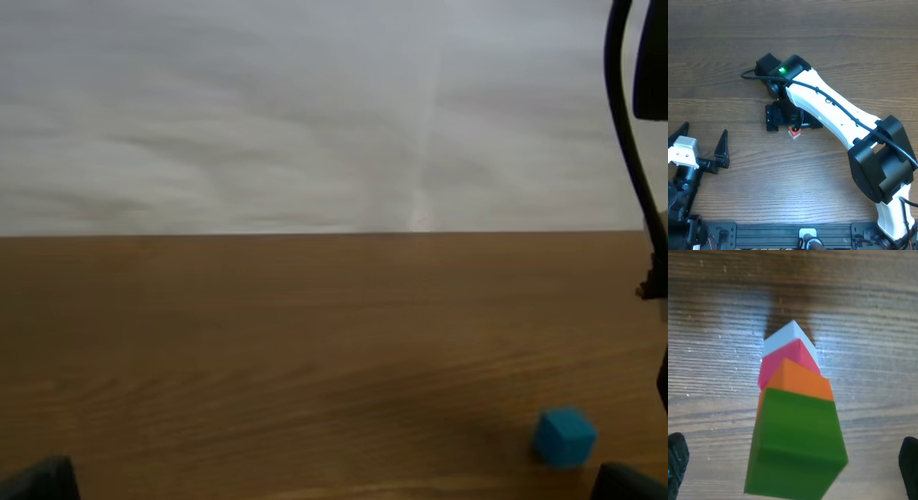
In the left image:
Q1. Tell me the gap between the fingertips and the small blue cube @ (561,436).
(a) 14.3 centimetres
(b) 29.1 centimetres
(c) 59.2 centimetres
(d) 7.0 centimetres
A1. (b)

